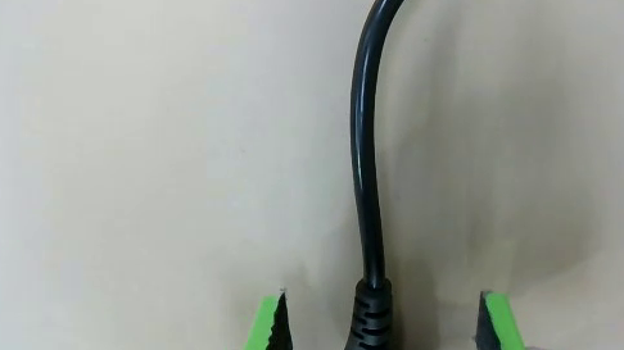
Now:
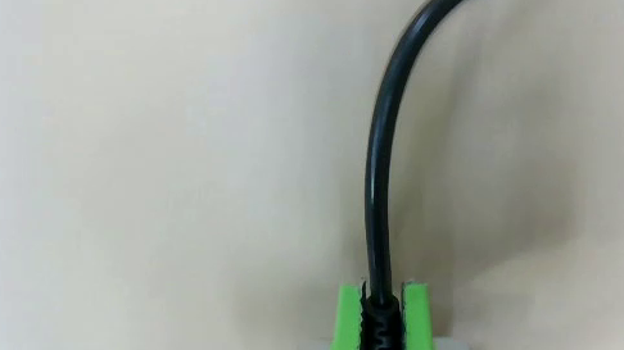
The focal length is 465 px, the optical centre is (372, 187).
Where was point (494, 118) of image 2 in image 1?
[394, 184]
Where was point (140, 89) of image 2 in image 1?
[79, 168]
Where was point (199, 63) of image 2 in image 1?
[125, 145]
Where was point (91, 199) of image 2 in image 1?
[50, 266]
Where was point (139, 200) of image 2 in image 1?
[88, 268]
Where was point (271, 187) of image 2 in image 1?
[195, 257]
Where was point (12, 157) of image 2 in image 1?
out of view
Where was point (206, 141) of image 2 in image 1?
[136, 216]
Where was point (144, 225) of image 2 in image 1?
[94, 289]
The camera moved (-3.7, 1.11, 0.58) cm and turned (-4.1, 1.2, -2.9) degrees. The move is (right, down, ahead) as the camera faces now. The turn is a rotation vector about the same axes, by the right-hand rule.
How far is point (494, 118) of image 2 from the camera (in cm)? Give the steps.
Match in image 1: (394, 184)
Lens distortion: small
Without the rotation = (394, 184) rotated by (4.1, -1.2, 2.9) degrees = (385, 152)
Parallax in x = 385 - 494 = -109 px
Pixels from centre = 385 - 372 = 13 px
Depth = (focal length · move right - pixels from centre · move ahead) / parallax = (465 · (-3.7) - 13 · 0.58) / (-109) = (-1720.5 - 7.54) / (-109) = -1728.04 / (-109) = 15.9 cm
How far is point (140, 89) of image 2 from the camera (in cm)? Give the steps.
Match in image 1: (79, 168)
Lens distortion: too large to triangulate
Depth ≈ 15.6 cm
